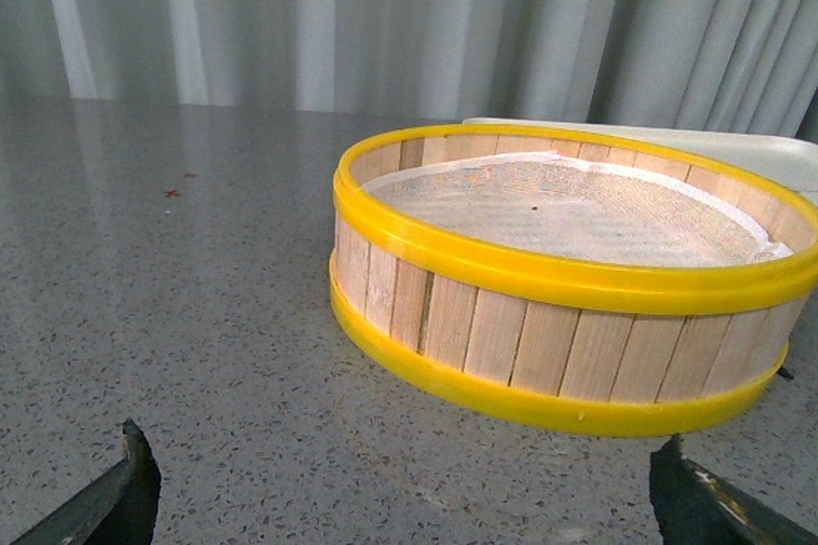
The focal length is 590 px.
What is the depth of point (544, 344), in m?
0.207
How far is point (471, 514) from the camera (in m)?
0.186
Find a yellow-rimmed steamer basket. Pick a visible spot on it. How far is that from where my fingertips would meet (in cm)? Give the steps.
Where the fingertips would meet: pixel (398, 469), depth ≈ 10.2 cm
Yellow-rimmed steamer basket: pixel (532, 337), depth ≈ 20.8 cm
Ahead = object depth - fingertip depth = 20.8 - 10.2 = 10.6 cm
Right of the fingertips ≈ 5.7 cm
Down from the fingertips ≈ -2.4 cm
Straight-line distance = sqrt(ahead^2 + right^2 + down^2) = sqrt(10.6^2 + 5.7^2 + (-2.4)^2) = 12.3 cm
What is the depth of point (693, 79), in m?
0.690
